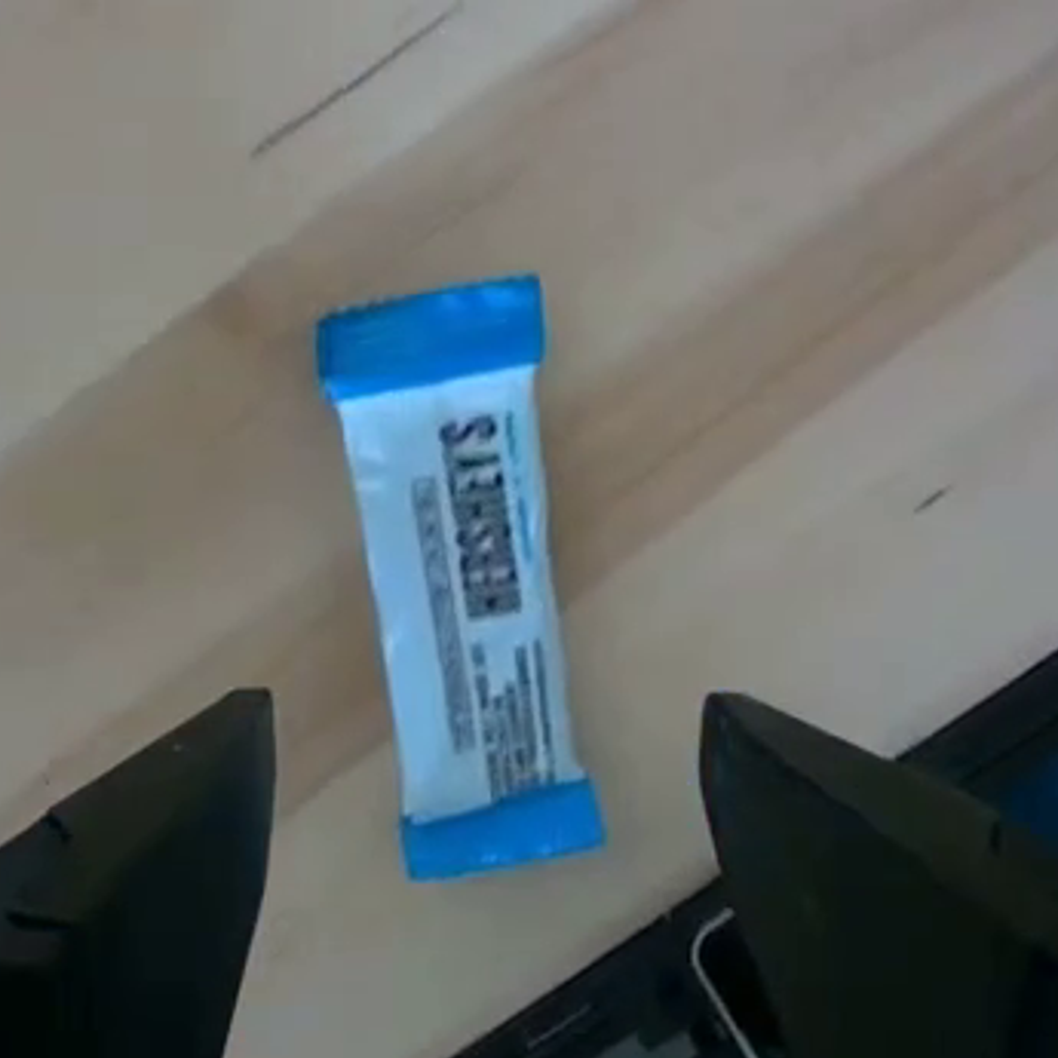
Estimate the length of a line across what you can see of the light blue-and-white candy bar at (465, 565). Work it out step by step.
Physical size ≈ 9.4 cm
Edge pixels: (423, 293), (511, 862)
Size in the image = √((511 − 423)² + (862 − 293)²) = 576 px
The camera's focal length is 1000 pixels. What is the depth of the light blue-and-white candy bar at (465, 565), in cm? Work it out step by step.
Depth = focal length × physical size / size in the image = 1000 × 9.4 / 576 = 16.3 cm
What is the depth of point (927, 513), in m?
0.173
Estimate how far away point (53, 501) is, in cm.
15.1
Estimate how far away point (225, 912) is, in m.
0.085
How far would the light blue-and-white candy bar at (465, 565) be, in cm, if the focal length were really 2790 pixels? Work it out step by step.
Depth = focal length × physical size / size in the image = 2790 × 9.4 / 576 = 45.5 cm
